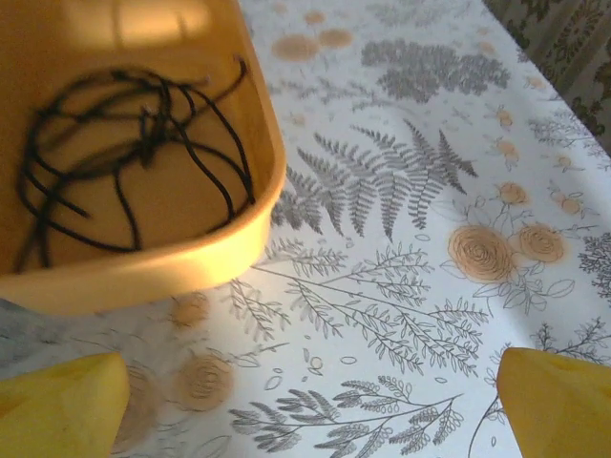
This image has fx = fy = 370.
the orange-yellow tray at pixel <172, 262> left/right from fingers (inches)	left: 2
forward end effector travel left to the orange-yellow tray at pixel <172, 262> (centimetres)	7
